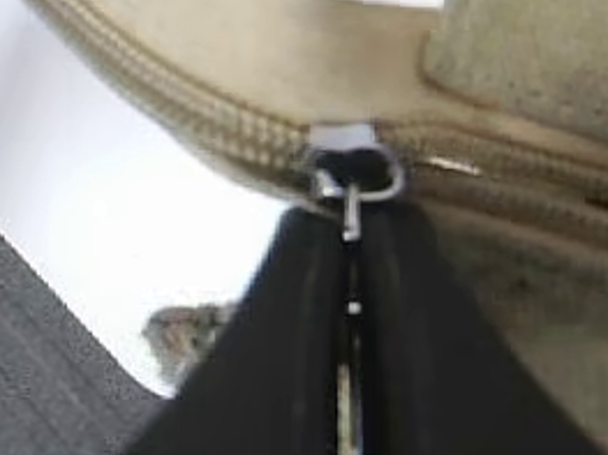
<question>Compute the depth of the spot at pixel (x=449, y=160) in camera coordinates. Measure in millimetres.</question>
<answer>121</answer>
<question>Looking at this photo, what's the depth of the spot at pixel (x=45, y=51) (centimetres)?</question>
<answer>46.5</answer>
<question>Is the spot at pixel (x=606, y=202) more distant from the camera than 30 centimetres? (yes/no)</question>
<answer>No.</answer>
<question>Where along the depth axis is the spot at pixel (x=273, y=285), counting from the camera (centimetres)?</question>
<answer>10.1</answer>
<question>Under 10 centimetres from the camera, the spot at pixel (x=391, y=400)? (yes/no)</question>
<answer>Yes.</answer>
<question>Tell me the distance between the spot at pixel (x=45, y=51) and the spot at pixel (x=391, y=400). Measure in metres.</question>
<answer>0.404</answer>
